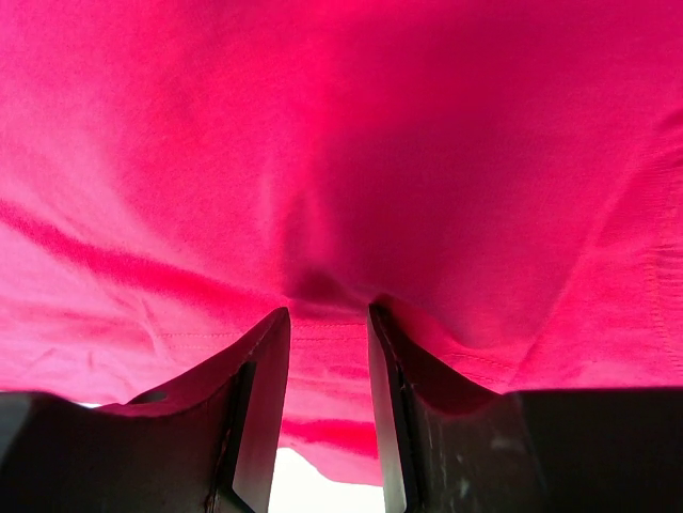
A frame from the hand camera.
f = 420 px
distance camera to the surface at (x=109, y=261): 15.0cm
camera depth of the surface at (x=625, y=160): 8.8cm
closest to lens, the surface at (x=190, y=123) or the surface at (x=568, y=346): the surface at (x=190, y=123)
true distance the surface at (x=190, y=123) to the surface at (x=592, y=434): 10.1cm
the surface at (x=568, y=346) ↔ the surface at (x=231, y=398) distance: 11.0cm
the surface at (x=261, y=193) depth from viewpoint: 11.1cm
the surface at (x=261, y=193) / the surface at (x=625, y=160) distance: 8.5cm
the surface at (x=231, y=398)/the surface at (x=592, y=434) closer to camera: the surface at (x=592, y=434)
